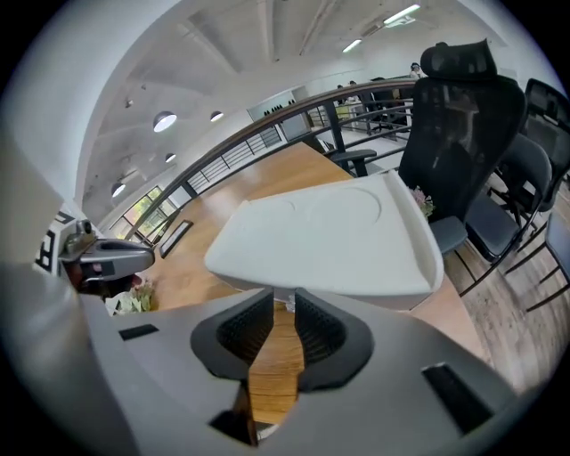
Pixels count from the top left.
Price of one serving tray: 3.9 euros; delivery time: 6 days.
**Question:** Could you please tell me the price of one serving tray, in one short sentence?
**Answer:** One serving tray costs 3.9 euros.

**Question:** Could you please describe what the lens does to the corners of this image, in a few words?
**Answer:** Dark, rounded fisheye vignetting

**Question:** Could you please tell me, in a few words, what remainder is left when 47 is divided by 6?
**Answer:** A remainder of 5

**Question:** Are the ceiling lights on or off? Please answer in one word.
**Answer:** On

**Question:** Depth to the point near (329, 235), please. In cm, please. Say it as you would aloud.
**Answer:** thirteen centimetres

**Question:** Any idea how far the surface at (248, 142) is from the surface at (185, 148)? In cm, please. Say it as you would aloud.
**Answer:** three hundred four centimetres

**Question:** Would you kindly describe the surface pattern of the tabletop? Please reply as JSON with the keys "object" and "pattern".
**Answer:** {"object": "tabletop", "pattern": "wood grain"}

